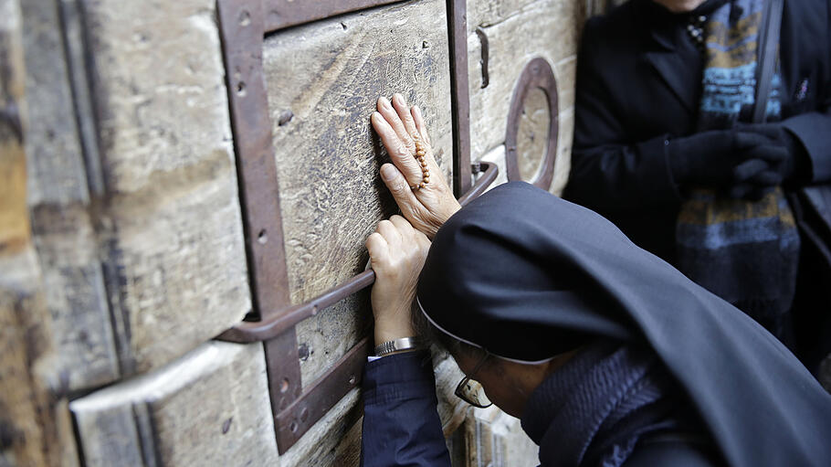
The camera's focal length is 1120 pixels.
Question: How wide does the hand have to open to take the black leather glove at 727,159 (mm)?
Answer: 103 mm

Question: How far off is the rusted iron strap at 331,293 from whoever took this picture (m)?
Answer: 1.188 m

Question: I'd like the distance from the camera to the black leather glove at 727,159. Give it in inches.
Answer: 73.7 in

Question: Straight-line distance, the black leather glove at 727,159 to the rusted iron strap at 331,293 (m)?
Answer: 0.936 m

